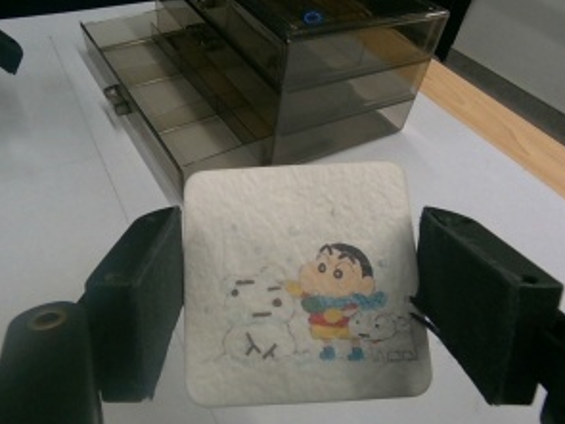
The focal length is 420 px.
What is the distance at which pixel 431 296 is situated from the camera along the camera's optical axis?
84 millimetres

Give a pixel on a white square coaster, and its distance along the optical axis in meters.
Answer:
(299,292), 0.081 meters

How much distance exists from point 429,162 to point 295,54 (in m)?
0.153

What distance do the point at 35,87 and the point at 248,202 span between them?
34.6 centimetres

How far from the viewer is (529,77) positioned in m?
1.469

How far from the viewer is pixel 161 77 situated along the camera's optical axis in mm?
371

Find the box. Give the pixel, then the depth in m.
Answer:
(338, 62), 0.258 m

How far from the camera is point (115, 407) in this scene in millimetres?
190

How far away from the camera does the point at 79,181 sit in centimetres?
28.1

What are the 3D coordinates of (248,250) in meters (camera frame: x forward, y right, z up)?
(0.083, -0.007, -0.008)

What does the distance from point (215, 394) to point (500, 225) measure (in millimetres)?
273

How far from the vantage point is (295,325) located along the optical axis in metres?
0.080

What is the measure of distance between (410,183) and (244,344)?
26.0 centimetres

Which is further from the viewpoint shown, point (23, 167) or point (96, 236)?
point (23, 167)

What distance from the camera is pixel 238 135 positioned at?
12.59 inches

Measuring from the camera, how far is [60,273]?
0.765 ft

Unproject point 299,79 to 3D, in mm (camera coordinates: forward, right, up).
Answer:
(249, 10, 79)

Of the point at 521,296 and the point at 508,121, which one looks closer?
the point at 521,296

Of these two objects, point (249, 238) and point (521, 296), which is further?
point (249, 238)
